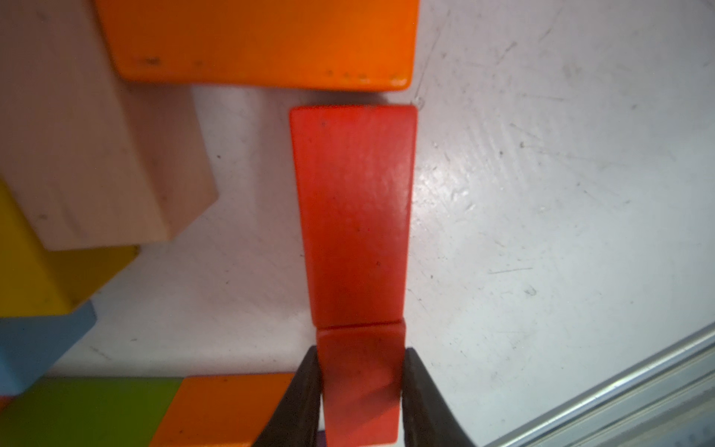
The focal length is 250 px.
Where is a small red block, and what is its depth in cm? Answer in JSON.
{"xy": [353, 143], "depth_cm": 5.8}
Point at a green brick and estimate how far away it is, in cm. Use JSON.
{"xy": [68, 412], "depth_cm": 10.2}
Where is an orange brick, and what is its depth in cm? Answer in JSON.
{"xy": [222, 408], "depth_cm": 11.0}
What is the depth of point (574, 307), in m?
0.131
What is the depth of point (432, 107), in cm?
8.5
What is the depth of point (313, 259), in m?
0.069
